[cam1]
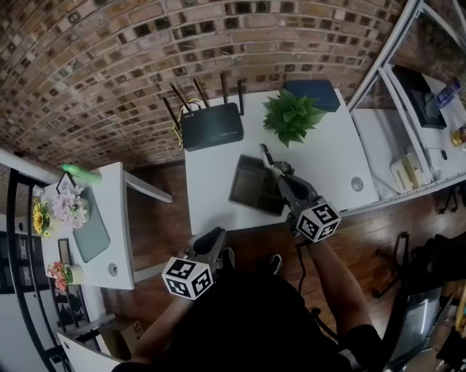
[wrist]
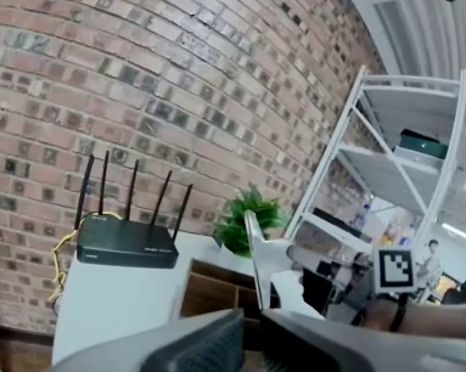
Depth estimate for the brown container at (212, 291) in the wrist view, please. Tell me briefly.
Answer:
29.6 cm, roughly.
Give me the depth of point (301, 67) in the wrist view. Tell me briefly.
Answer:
Somewhere near 76.2 cm.
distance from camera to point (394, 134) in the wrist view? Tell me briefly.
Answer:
The camera is 110.6 cm from point (394, 134) in the wrist view.
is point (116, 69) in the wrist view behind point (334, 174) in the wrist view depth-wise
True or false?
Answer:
False.
